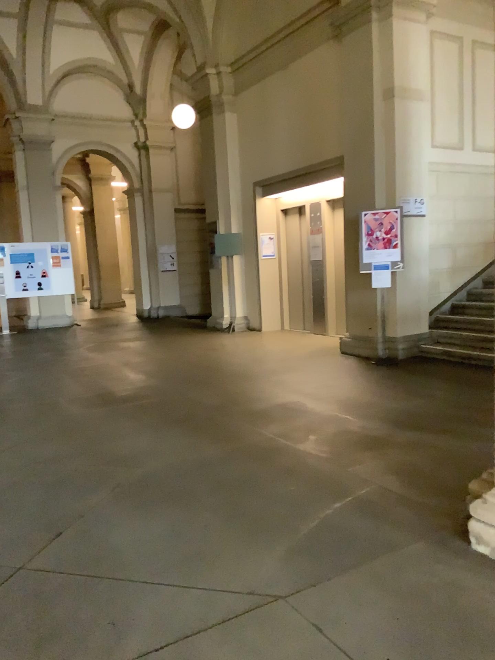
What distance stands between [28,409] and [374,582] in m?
3.72

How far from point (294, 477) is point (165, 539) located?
935mm

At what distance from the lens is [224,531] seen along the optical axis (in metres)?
2.59

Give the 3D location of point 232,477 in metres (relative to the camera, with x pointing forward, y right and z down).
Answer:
(3.23, -0.08, 0.91)

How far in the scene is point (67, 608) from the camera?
2049 mm

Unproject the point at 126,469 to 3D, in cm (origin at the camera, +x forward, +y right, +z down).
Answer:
(342, -75, 92)

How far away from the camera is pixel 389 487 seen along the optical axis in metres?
2.97

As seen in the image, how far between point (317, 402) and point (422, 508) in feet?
6.74

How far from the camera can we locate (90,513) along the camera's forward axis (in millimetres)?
2832

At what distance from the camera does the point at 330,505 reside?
2801mm

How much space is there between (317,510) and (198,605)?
0.90 m

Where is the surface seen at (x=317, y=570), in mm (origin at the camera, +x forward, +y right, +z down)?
(2227, 288, 1005)

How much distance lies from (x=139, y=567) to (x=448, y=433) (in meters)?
2.36

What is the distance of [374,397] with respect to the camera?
479 centimetres

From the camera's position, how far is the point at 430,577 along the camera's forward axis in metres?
2.13

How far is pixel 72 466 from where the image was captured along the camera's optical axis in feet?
11.5

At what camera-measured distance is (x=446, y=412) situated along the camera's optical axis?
13.9ft
